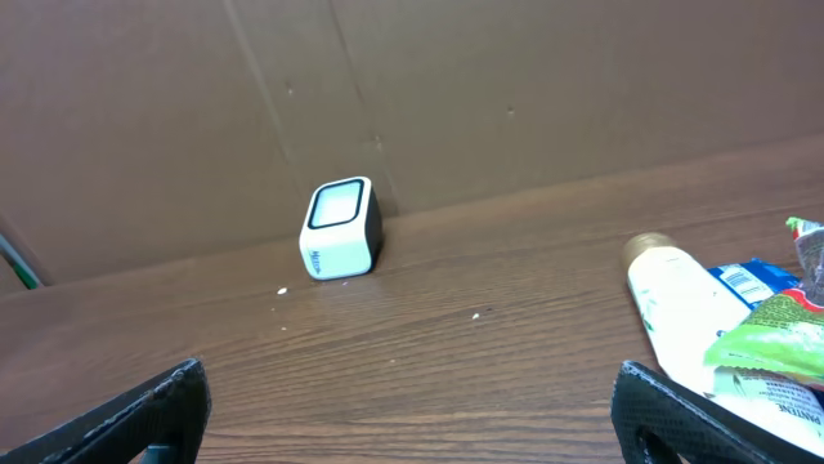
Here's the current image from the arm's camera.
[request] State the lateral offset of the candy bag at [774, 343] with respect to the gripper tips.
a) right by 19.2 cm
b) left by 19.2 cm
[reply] a
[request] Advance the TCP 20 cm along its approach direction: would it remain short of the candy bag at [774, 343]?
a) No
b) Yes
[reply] a
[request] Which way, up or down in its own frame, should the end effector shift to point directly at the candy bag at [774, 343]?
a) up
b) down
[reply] b
